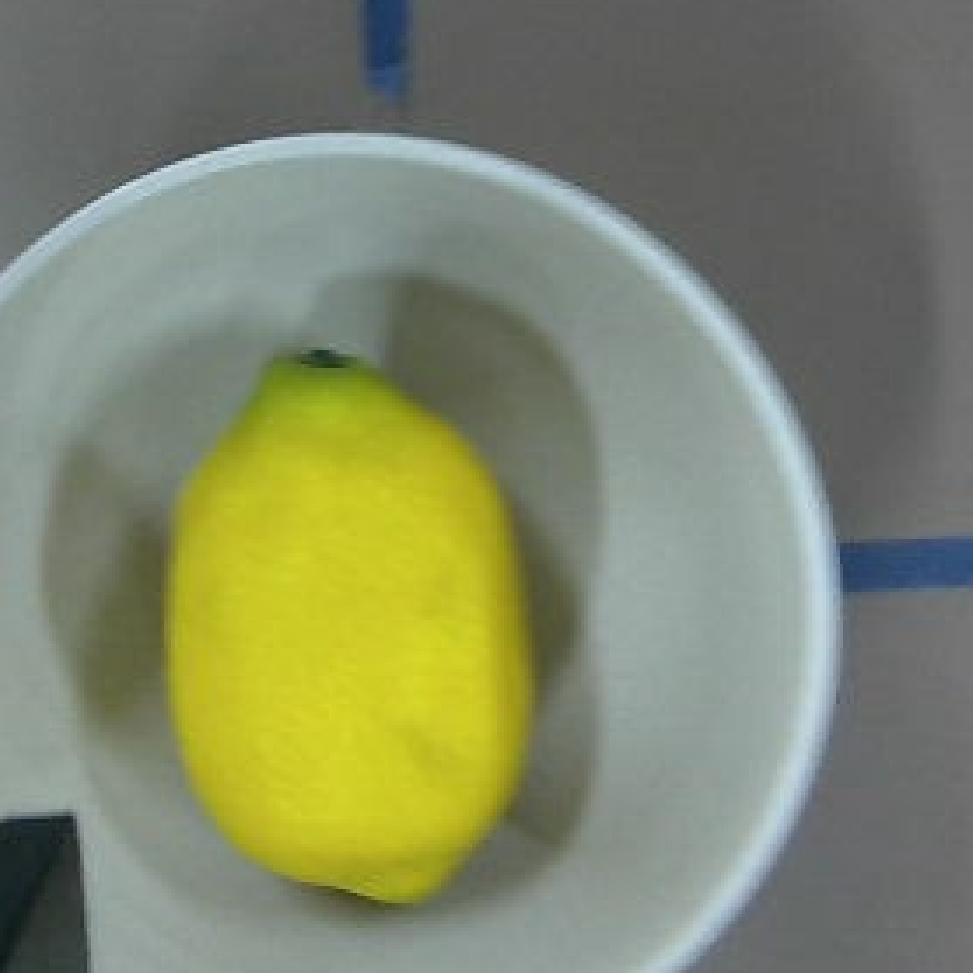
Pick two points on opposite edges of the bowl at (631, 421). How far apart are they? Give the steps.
Actual span ≈ 14.9 cm
Edge pixels: (1, 278), (713, 941)
Span in the image = √((713 - 1)² + (941 - 278)²) = 973 px
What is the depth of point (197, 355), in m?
0.312
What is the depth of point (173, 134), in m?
0.315
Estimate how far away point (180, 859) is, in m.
0.290
